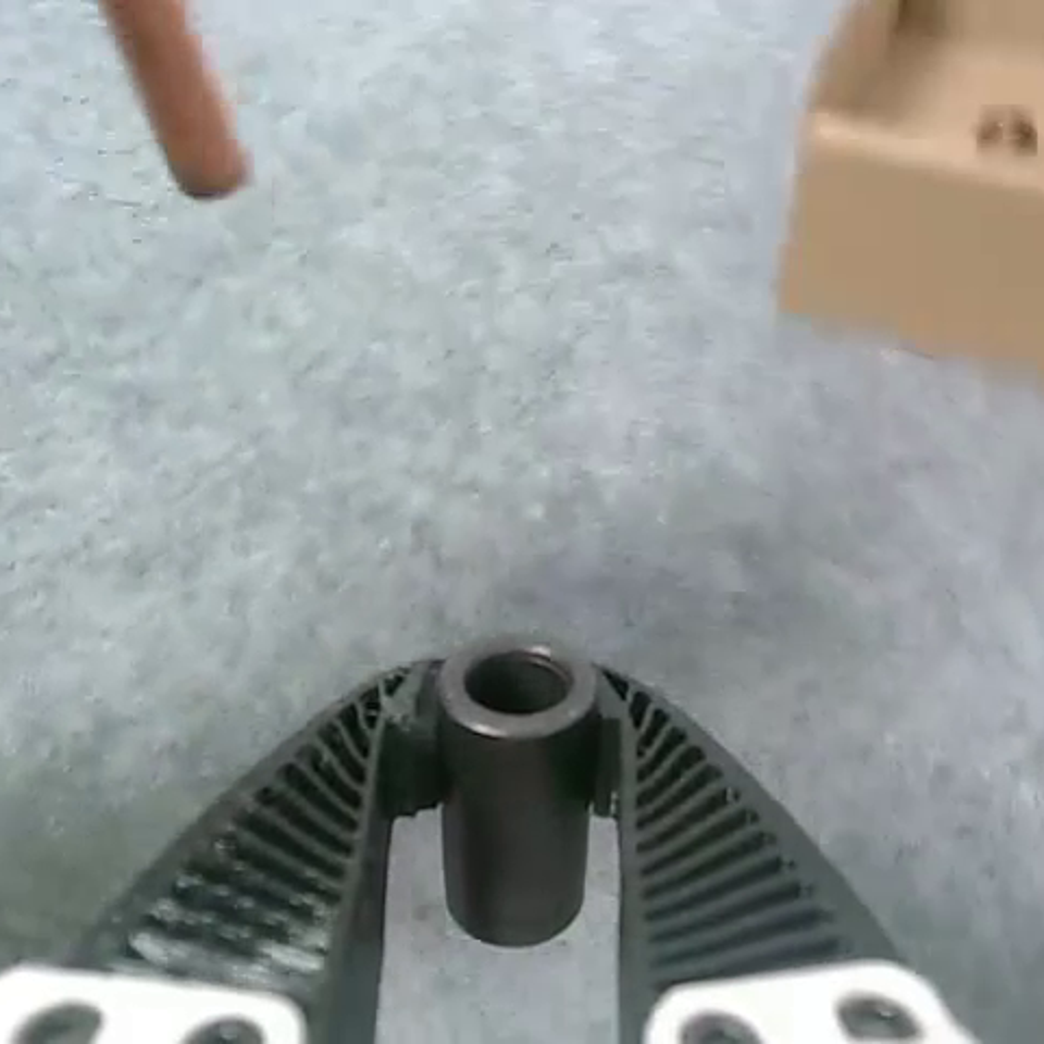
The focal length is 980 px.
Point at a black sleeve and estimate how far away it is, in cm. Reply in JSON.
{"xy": [514, 784], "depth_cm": 11.8}
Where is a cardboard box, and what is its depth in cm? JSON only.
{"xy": [986, 281], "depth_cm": 29.3}
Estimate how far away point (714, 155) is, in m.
0.382
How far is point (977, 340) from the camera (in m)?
0.311
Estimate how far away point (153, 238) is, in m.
0.364
